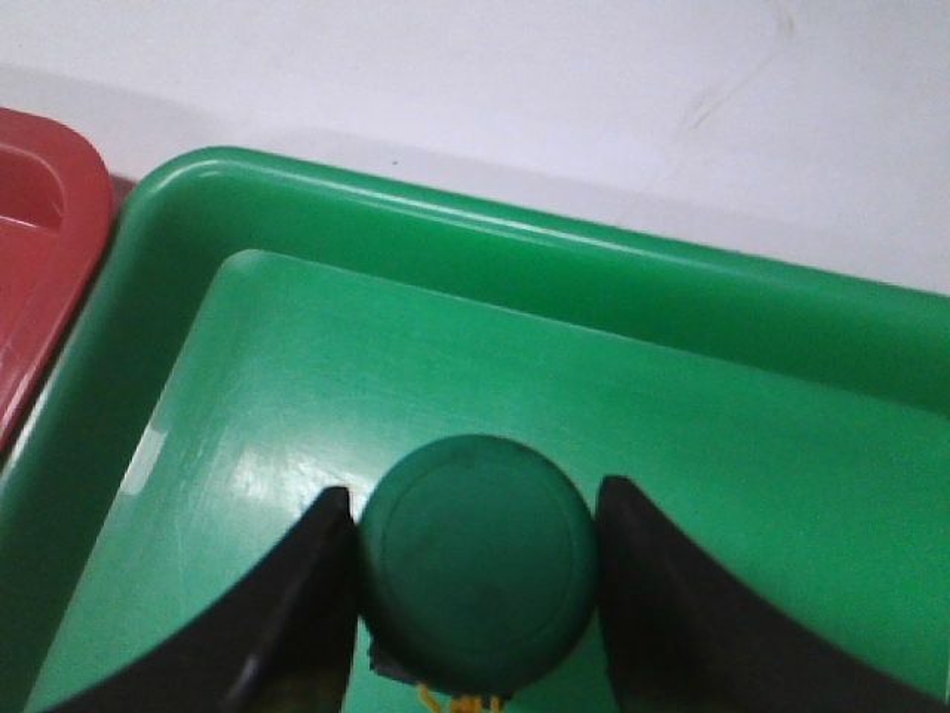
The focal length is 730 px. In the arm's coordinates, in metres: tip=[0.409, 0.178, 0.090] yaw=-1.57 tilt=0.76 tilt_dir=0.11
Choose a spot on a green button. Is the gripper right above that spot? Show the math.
Green button: pixel (480, 545)
Where the gripper would land: (488, 540)
Gap right in the picture ≈ -0.001 m
Gap up in the picture ≈ -0.001 m
Picture right, in the arm's axes = (cos(yaw), sin(yaw)) = (cos(-1.57), sin(-1.57)) = (0.001, -1.000)
Picture up, in the arm's axes = (-sin(yaw), cos(yaw)) = (1.000, 0.001)
Move = gap right × picture right + gap up × picture up = -0.001 × (0.001, -1.000) + (-0.001) × (1.000, 0.001) = (-0.001, 0.001) m
New position = tip + move = (0.409, 0.178) + (-0.001, 0.001) = (0.408, 0.179) m
Length of the move = √((-0.001)² + 0.001²) = 0.001 m
Lined up (within 0.02 m)? 0.001 < 0.02, so yes
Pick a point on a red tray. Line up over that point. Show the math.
Red tray: pixel (54, 177)
Where the gripper would land: (488, 540)
Gap right in the picture ≈ -0.123 m
Gap up in the picture ≈ 0.108 m
Picture right, in the arm's axes = (cos(yaw), sin(yaw)) = (cos(-1.57), sin(-1.57)) = (0.001, -1.000)
Picture up, in the arm's axes = (-sin(yaw), cos(yaw)) = (1.000, 0.001)
Move = gap right × picture right + gap up × picture up = -0.123 × (0.001, -1.000) + 0.108 × (1.000, 0.001) = (0.108, 0.123) m
New position = tip + move = (0.409, 0.178) + (0.108, 0.123) = (0.517, 0.301) m
Length of the move = √(0.108² + 0.123²) = 0.164 m
Lined up already (within 0.02 m)? 0.164 ≥ 0.02, so no
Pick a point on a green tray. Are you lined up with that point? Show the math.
Green tray: pixel (766, 394)
Where the gripper would land: (488, 540)
Gap right in the picture ≈ 0.067 m
Gap up in the picture ≈ 0.045 m
Picture right, in the arm's axes = (cos(yaw), sin(yaw)) = (cos(-1.57), sin(-1.57)) = (0.001, -1.000)
Picture up, in the arm's axes = (-sin(yaw), cos(yaw)) = (1.000, 0.001)
Move = gap right × picture right + gap up × picture up = 0.067 × (0.001, -1.000) + 0.045 × (1.000, 0.001) = (0.045, -0.067) m
New position = tip + move = (0.409, 0.178) + (0.045, -0.067) = (0.454, 0.111) m
Length of the move = √(0.045² + (-0.067)²) = 0.081 m
Lined up (within 0.02 m)? 0.081 ≥ 0.02, so no
